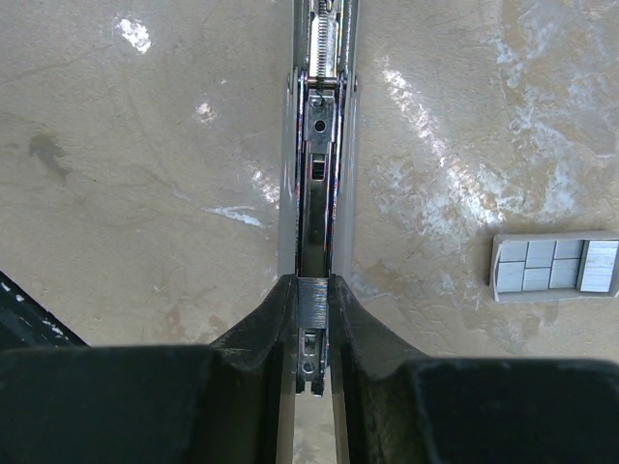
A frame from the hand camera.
### the camera and the spot at pixel (459, 277) less than 40 centimeters apart?
Yes.

### Would you say the spot at pixel (576, 195) sits under 30 centimeters away from the camera?
Yes.

### What depth would a depth sensor at the camera report for the spot at pixel (164, 82)?
16.4 centimeters.

